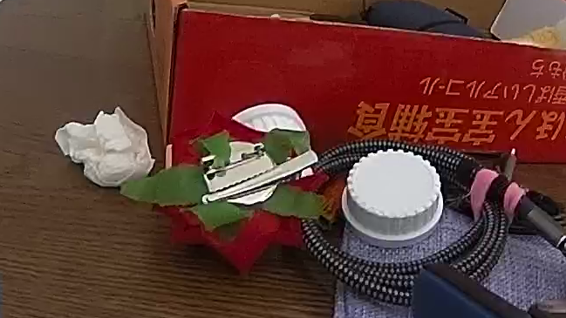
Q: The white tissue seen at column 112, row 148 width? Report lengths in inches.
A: approx. 1.3 inches
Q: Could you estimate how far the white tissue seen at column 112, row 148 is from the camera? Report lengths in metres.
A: approx. 0.273 metres
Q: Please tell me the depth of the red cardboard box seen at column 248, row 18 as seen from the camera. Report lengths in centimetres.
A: approx. 27.4 centimetres
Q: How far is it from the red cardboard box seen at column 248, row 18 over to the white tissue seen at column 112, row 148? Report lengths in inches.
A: approx. 3.1 inches
